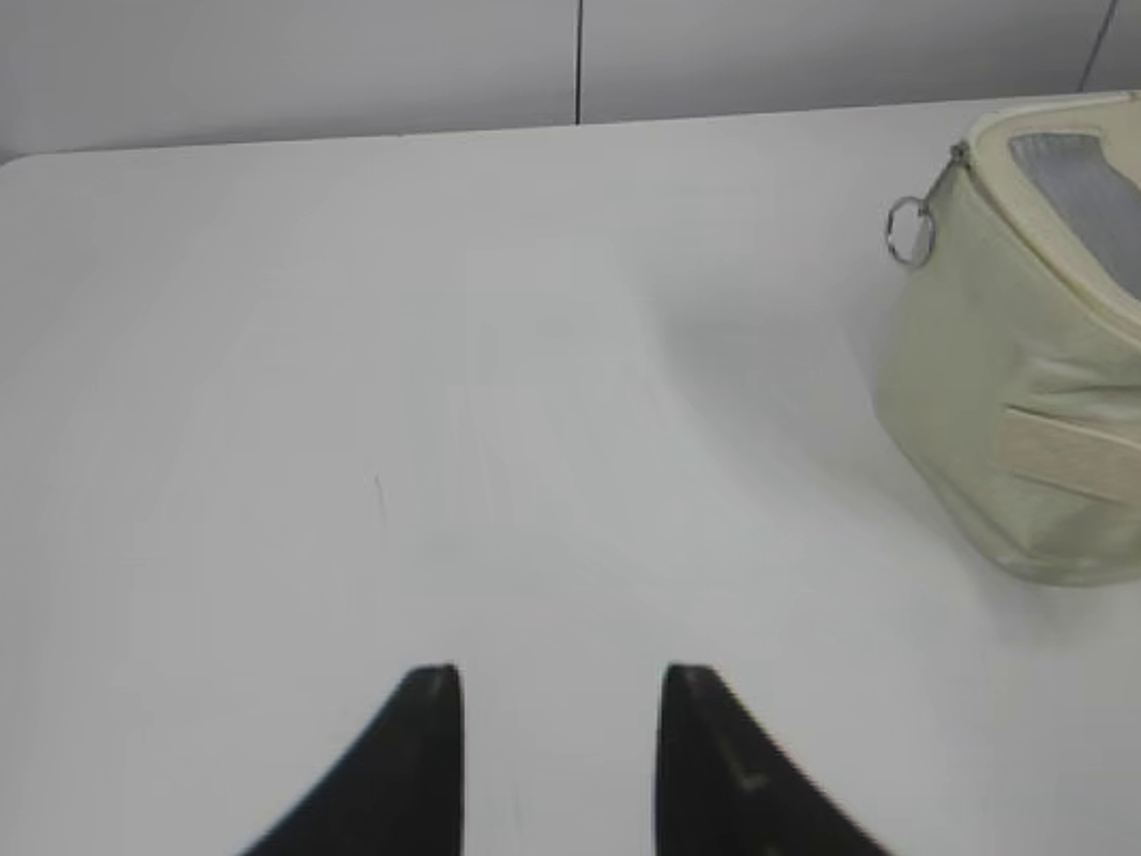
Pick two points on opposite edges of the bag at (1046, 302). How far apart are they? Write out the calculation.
Real size ≈ 20.0 cm
Edges: (1046, 103), (1046, 583)
Size in pixels = 583 - 103 = 480 px
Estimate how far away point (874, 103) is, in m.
0.788
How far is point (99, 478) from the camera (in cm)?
51.9
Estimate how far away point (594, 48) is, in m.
0.734
